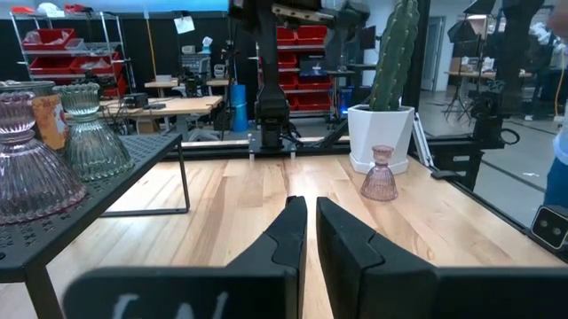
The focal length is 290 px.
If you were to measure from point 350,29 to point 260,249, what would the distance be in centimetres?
37.1

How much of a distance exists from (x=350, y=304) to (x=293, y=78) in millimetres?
4896

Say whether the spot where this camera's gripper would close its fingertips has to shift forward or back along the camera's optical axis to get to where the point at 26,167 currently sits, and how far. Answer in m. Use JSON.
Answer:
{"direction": "forward", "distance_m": 0.109}

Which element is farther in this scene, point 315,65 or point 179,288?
point 315,65

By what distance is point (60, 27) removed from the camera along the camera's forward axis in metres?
3.45

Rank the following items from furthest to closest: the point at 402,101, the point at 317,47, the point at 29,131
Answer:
1. the point at 317,47
2. the point at 402,101
3. the point at 29,131

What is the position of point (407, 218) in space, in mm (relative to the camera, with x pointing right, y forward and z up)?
(196, 463, -91)

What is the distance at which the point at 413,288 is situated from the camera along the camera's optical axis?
0.04m

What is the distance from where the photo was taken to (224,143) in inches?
32.76

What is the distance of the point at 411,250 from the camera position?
387mm

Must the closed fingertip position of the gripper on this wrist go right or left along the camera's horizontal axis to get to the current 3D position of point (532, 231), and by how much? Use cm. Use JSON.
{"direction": "right", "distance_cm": 33.3}

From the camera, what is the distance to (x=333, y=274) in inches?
3.20

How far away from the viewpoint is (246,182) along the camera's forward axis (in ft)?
2.02

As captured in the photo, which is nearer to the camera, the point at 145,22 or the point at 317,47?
the point at 145,22

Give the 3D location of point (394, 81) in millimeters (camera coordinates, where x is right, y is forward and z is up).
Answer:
(222, 589, 165)

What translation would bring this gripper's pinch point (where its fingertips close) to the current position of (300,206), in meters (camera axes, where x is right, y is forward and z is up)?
(-0.005, -0.014, 0.004)

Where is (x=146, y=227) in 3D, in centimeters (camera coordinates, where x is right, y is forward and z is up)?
(-22.2, 45.6, -10.4)

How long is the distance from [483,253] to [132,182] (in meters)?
0.44

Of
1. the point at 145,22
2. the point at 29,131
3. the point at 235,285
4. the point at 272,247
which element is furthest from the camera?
the point at 145,22

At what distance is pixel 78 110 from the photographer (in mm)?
285

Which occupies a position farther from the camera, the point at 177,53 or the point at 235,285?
the point at 177,53

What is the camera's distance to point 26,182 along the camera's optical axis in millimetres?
216

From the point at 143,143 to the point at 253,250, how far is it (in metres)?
0.40

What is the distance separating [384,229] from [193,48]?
13.611 feet

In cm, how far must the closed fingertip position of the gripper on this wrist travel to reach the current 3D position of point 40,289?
18.9

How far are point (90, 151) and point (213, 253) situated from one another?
19.6cm

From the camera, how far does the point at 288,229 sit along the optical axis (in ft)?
0.25
